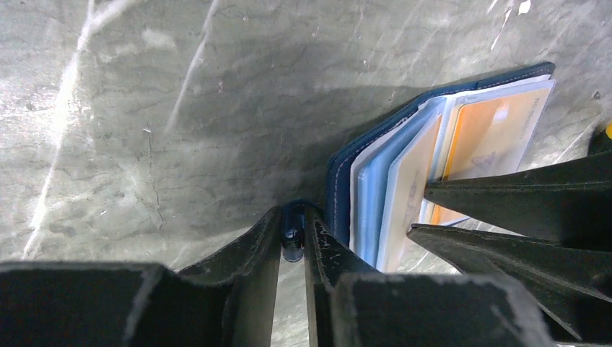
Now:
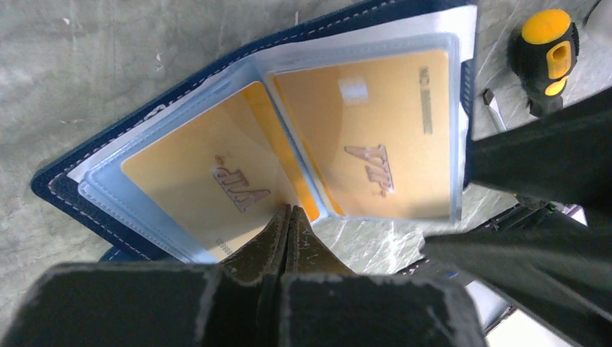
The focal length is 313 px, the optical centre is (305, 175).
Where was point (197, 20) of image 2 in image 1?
[424, 77]
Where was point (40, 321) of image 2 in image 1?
on the gripper
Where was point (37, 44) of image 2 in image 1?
[345, 72]
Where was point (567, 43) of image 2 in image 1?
out of view
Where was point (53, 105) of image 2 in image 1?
[329, 110]
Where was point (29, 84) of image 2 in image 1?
[326, 95]
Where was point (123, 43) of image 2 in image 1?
[382, 81]
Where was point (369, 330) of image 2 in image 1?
on the gripper
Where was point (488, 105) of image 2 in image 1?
hidden
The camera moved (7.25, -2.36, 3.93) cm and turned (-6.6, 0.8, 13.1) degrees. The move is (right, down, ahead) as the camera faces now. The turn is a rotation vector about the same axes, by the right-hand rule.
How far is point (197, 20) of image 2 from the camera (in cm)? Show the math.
Same point in image 1: (424, 77)
Lens distortion: small
With the camera's turn undone = (424, 77) rotated by (6.6, -0.8, -13.1) degrees = (394, 11)
Parallax in x = 394 − 197 = 197 px
Pixels from centre = 394 − 305 = 89 px
Depth = (focal length × move right − pixels from centre × move ahead) ÷ parallax = (313 × 7.25 − 89 × 3.93) ÷ 197 = (2269.25 − 349.77) ÷ 197 = 1919.48 ÷ 197 = 9.7 cm
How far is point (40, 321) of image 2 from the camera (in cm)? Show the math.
Same point in image 1: it moves with the camera, so can't triangulate
Estimated depth ≈ 3.0 cm
